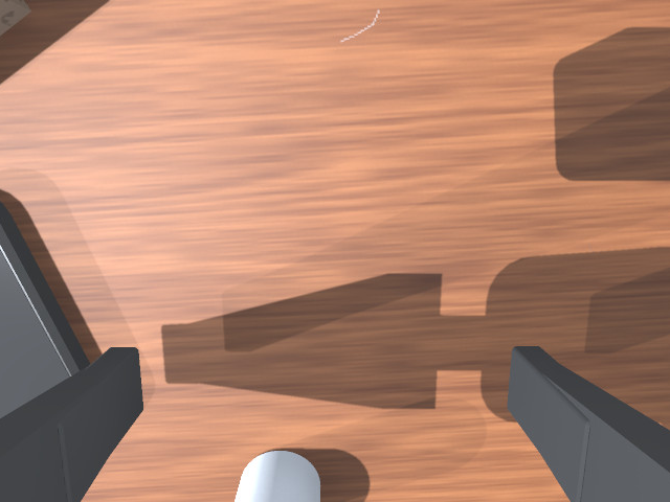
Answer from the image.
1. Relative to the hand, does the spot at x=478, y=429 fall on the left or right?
right
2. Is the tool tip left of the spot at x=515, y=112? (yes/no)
yes
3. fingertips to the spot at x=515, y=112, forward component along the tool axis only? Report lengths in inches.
approx. 0.5 inches
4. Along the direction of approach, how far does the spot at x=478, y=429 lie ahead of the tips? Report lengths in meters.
approx. 0.013 meters
